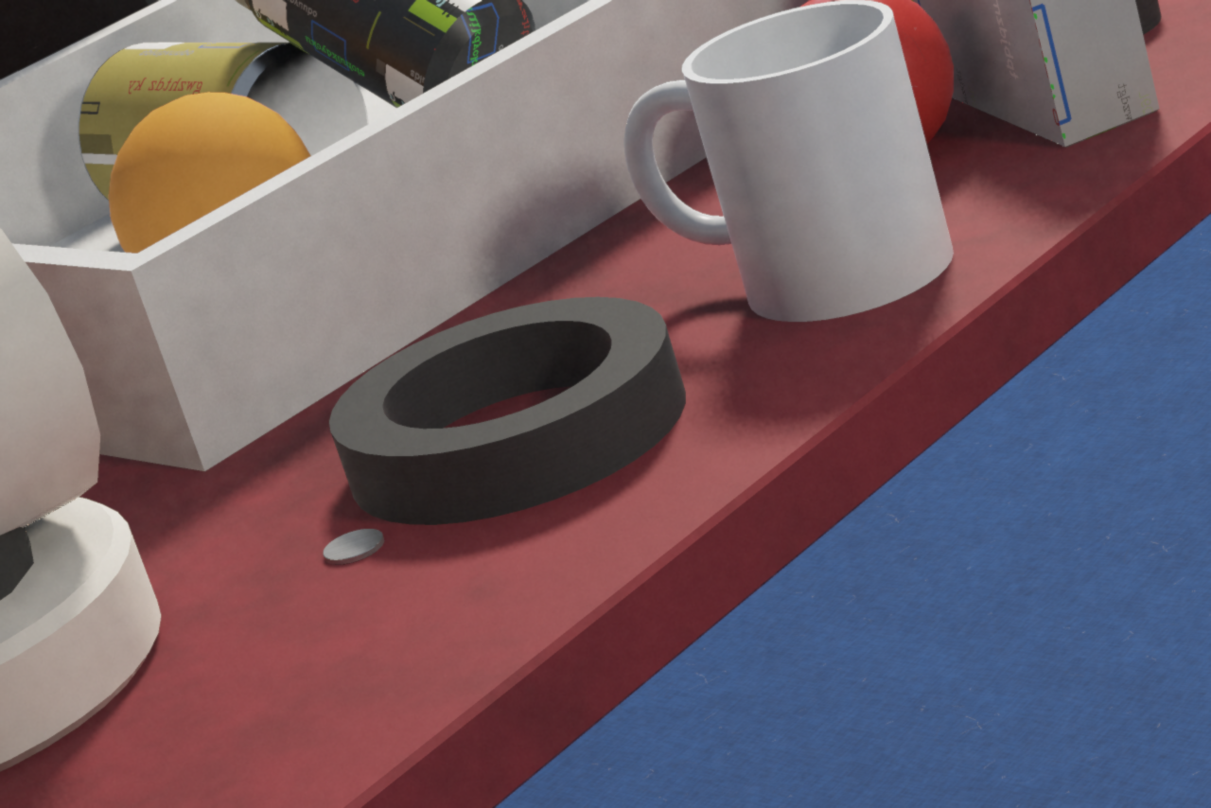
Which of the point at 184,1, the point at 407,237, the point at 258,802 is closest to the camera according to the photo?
the point at 258,802

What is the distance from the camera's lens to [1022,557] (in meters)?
2.466

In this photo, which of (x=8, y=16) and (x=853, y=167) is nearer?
(x=853, y=167)

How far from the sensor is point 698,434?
3.069ft

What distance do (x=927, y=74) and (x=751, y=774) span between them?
49.34 inches

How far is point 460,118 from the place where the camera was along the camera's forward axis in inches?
43.00

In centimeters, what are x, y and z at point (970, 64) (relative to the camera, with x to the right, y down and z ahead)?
(13.6, -12.6, 113.0)

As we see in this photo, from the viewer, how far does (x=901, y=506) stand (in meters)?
2.616

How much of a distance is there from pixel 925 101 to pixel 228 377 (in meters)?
0.267

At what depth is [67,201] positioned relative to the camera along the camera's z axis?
4.332 feet

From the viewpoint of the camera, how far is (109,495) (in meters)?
1.031

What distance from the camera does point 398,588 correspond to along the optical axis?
0.895 meters

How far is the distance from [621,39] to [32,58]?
0.411m

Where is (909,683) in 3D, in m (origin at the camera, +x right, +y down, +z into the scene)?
(0.233, 0.215, 2.328)

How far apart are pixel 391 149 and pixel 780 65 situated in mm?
144

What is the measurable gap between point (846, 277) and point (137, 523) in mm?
246

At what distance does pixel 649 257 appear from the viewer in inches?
43.10

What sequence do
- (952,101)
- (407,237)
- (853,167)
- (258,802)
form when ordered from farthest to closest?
(952,101) → (407,237) → (853,167) → (258,802)

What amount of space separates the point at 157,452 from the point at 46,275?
0.234 ft

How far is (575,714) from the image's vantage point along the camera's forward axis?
839 millimetres

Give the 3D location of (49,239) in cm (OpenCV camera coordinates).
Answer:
(-24.1, -7.1, 131.6)

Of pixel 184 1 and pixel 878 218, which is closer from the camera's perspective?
pixel 878 218

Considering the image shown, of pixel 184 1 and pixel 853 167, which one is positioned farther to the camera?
pixel 184 1
